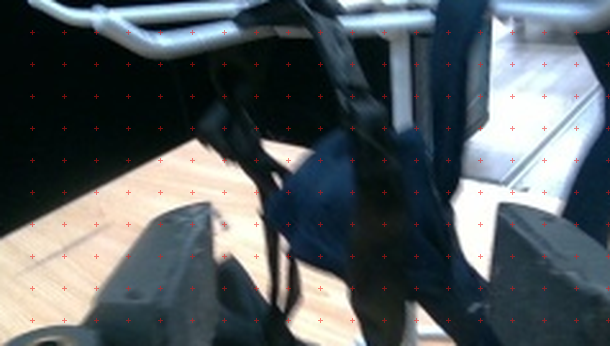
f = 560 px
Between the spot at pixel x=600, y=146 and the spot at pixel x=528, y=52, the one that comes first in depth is the spot at pixel x=600, y=146.
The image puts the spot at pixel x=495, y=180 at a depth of 1785 mm.
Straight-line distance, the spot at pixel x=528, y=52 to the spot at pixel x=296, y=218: 3109 mm.
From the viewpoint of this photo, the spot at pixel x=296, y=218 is 141 mm away.
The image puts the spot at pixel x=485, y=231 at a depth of 408 mm.
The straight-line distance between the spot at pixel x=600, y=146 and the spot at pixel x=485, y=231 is 293 mm.
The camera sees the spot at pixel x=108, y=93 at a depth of 1277 mm.
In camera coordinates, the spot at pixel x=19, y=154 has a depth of 1130 mm.
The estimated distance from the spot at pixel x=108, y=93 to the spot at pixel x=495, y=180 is 1188 mm.
